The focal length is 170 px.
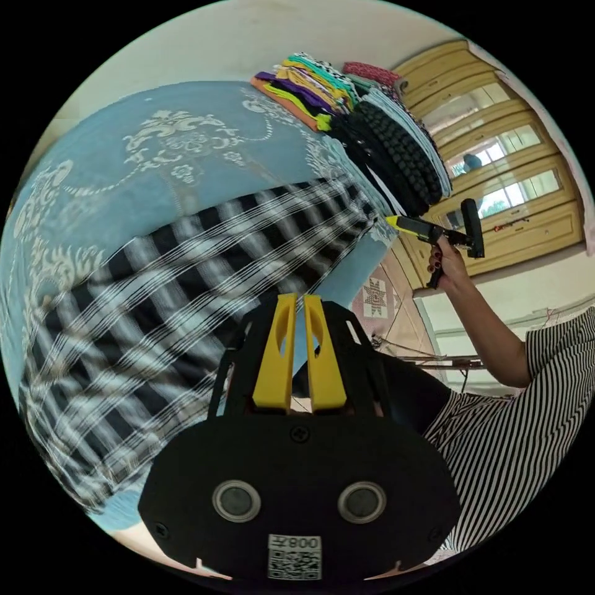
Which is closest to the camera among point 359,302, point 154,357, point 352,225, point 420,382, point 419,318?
point 154,357

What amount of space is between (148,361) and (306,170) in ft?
1.70

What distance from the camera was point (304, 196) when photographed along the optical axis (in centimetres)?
33.8

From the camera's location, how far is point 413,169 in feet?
1.18

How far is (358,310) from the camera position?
4.125 ft

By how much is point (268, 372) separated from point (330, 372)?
2.8 centimetres

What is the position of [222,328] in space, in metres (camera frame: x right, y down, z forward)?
(-0.101, 0.033, 0.215)

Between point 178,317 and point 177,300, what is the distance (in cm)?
2.3

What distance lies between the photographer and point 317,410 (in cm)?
6.2

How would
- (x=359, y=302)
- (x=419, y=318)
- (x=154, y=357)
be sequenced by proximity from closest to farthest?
(x=154, y=357) → (x=359, y=302) → (x=419, y=318)

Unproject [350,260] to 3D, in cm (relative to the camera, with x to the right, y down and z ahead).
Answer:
(11.5, -9.8, 38.4)

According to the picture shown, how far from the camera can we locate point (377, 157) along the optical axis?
389 mm

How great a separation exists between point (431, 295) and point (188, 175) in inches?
82.94

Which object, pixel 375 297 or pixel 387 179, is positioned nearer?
pixel 387 179

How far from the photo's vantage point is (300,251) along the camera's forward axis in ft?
1.00

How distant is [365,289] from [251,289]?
1222mm

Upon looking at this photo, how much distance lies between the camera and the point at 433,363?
1093mm

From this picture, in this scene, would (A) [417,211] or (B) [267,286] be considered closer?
(B) [267,286]

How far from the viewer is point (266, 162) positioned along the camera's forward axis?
1.062 ft

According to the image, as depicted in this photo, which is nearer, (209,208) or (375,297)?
(209,208)

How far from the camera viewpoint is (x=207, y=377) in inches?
7.51

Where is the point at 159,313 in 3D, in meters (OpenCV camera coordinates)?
(-0.183, 0.013, 0.184)

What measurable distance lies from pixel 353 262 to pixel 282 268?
0.628ft
